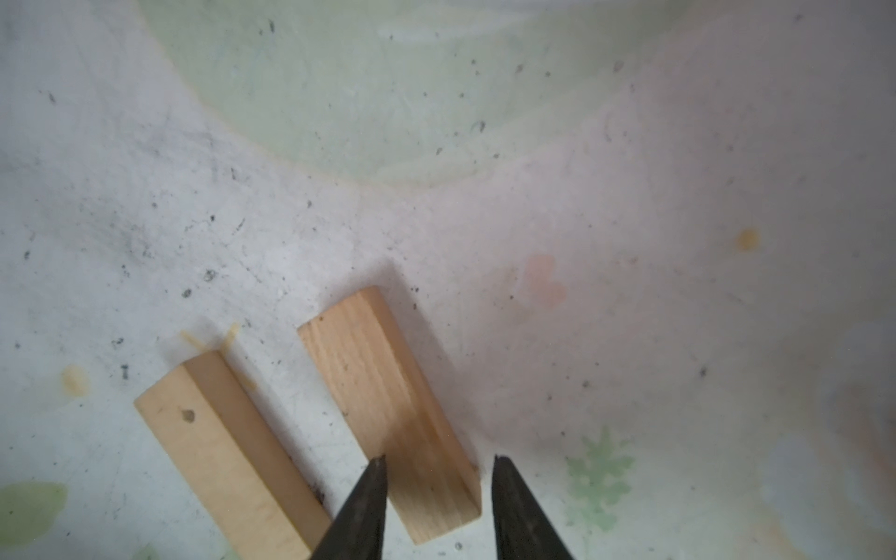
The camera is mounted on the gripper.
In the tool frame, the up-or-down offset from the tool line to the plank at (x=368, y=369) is 2.6 centimeters up.
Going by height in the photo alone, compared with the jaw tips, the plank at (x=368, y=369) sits higher.
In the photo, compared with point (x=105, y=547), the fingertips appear higher.
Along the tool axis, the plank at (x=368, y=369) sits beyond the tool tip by 1.4 centimeters.
